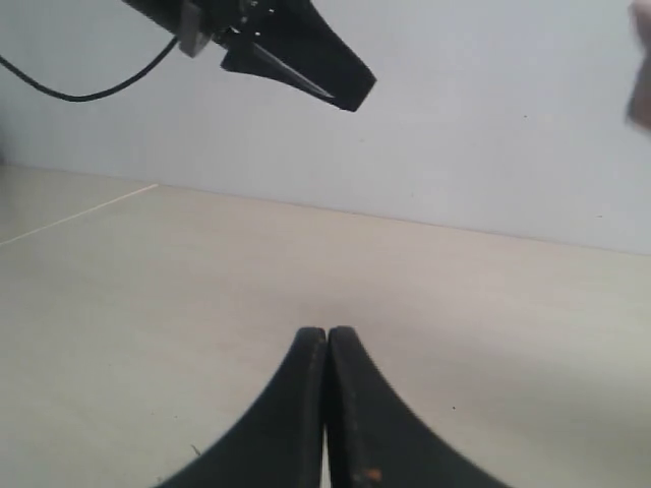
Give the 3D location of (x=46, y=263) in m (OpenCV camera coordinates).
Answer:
(-0.421, 0.060, 0.769)

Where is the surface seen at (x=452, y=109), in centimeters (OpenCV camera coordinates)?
(17.5, -15.6, 68.4)

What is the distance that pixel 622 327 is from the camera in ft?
1.628

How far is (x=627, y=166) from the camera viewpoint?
1.956ft

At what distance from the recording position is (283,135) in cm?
86.7

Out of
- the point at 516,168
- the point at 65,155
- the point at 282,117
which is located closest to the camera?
the point at 516,168

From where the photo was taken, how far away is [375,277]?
0.640 meters

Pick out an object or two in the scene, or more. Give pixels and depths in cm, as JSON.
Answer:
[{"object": "table", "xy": [153, 305], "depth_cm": 62.4}, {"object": "pale wall", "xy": [489, 122], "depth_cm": 66.4}]

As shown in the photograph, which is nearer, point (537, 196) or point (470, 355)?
point (470, 355)

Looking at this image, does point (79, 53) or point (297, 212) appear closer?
point (297, 212)

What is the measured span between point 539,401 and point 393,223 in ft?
1.354

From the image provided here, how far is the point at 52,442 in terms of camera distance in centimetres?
42.8

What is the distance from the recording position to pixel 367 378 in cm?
9.1

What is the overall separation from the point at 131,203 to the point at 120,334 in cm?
48.7

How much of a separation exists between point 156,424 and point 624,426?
376mm

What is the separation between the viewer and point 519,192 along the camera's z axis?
682 mm

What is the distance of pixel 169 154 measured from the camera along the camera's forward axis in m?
1.054

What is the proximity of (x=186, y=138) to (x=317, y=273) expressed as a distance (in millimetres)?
494
